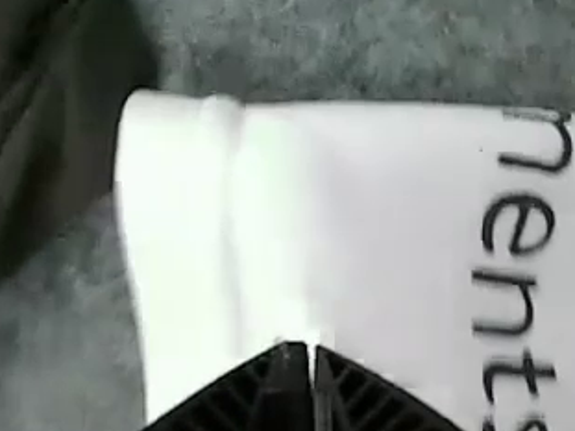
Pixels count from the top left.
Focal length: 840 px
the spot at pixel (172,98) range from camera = 149 millimetres
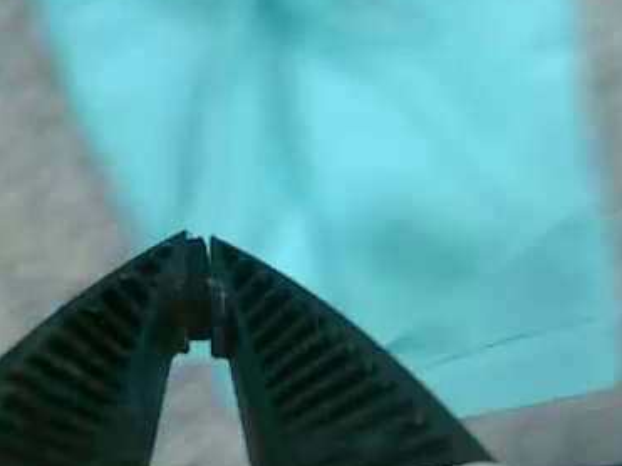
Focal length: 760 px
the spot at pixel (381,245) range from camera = 203 millimetres
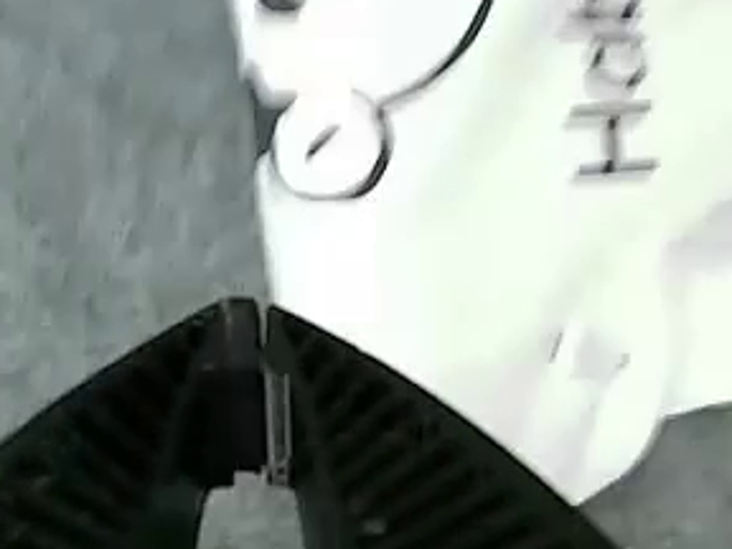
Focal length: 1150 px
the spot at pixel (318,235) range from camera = 274 millimetres
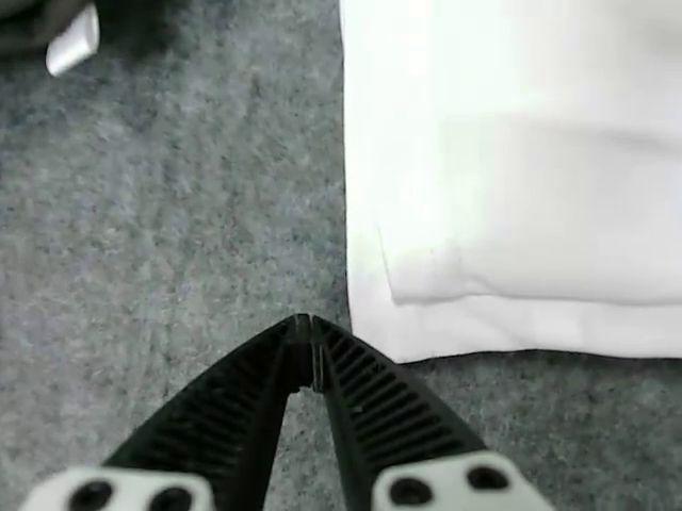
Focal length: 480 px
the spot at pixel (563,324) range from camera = 130 millimetres
